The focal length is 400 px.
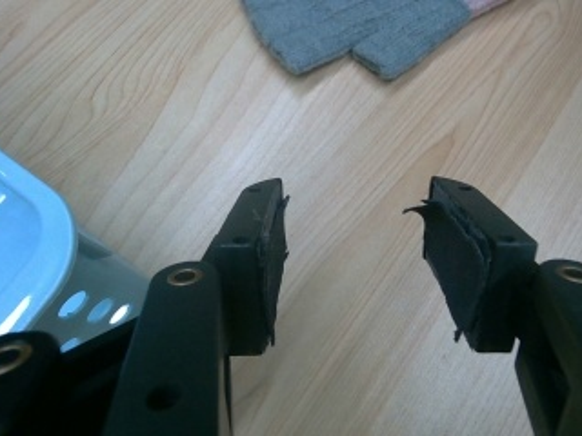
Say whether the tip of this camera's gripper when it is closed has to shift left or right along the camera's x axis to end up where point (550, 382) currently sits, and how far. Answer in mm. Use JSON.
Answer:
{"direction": "right", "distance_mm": 29}

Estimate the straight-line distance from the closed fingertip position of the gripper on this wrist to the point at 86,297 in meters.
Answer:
0.08

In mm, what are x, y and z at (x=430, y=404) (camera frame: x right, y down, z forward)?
(54, 73, 149)

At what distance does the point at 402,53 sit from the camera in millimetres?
203

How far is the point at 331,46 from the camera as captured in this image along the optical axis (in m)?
0.21

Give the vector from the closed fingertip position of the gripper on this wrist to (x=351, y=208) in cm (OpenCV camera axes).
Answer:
(1.3, 0.0, 7.4)

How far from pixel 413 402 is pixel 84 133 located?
0.20 meters

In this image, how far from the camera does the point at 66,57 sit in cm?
22.5

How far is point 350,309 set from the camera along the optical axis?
0.541ft

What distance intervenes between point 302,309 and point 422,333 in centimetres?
5.1

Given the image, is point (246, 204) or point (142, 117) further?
point (142, 117)

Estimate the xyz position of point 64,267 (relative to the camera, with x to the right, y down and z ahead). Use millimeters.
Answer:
(-50, 11, 92)

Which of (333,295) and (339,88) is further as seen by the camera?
(339,88)

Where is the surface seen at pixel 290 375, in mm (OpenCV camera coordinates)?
(0, 63, 158)

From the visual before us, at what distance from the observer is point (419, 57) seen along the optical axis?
0.20m

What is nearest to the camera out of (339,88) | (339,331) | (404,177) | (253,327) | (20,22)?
(253,327)

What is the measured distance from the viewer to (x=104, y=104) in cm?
21.2

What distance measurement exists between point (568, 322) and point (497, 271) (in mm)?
17

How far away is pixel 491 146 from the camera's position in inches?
7.36

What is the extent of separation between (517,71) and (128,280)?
0.21 meters

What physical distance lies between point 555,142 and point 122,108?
0.22 meters

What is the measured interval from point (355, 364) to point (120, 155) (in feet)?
0.48

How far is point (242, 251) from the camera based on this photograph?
8.2 cm

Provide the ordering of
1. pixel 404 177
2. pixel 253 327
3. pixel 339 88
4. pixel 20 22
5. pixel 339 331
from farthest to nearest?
pixel 20 22, pixel 339 88, pixel 404 177, pixel 339 331, pixel 253 327

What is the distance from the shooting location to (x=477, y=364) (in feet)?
0.50

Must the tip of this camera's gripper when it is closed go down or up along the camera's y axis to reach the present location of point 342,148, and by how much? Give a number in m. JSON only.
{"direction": "up", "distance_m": 0.030}

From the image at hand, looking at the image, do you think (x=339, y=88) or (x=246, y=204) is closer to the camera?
(x=246, y=204)
